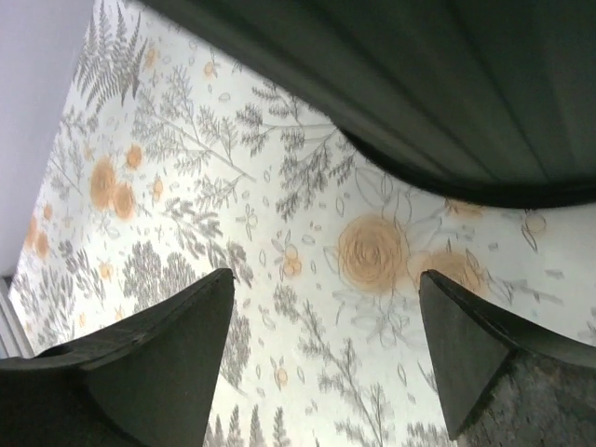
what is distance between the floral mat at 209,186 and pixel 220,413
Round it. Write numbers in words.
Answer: Fifteen centimetres
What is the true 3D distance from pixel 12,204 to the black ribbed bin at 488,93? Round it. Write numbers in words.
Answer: Fifty-six centimetres
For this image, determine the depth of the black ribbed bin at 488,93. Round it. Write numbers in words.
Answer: Eight centimetres
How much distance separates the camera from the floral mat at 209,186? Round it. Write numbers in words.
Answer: Twenty-eight centimetres
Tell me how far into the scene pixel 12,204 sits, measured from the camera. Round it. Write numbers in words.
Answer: Forty-nine centimetres
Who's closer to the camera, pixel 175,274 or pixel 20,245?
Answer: Pixel 175,274
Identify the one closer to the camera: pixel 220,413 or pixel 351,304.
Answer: Pixel 351,304
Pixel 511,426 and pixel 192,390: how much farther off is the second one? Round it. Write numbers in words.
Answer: Four centimetres
